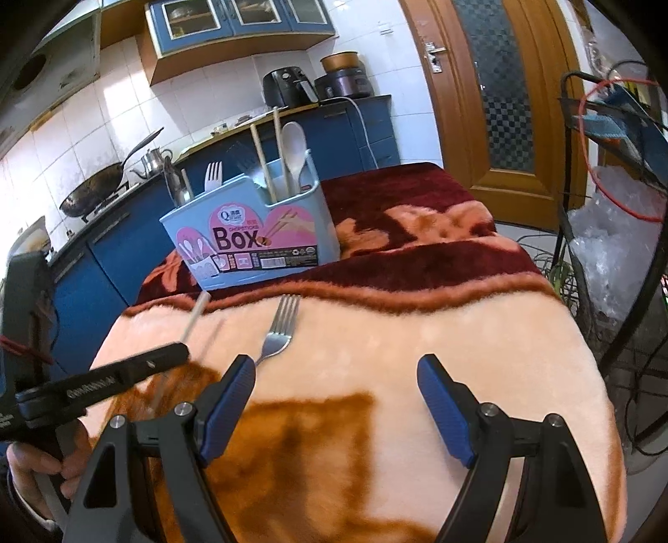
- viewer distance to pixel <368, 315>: 19 cm.
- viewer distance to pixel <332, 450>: 12 cm.
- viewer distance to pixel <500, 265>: 18 cm.
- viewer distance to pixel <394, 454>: 11 cm.
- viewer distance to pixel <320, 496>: 10 cm.
